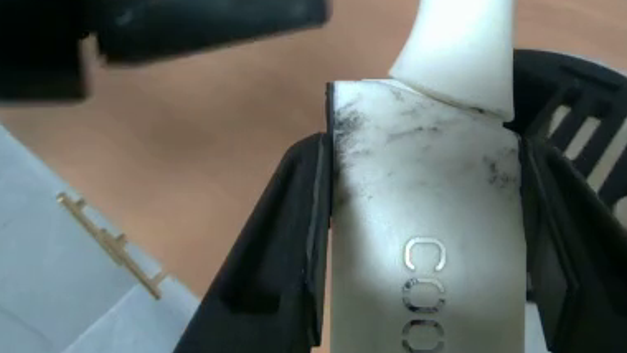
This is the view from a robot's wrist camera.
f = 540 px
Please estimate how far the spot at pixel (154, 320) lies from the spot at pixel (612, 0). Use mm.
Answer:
1224 millimetres
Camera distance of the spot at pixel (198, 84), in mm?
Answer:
662 millimetres
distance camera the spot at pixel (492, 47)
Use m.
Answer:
0.130 metres
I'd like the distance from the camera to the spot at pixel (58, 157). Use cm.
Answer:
61.4 centimetres
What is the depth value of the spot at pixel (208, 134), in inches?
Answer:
23.6 inches
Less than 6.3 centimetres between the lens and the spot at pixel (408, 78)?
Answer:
no
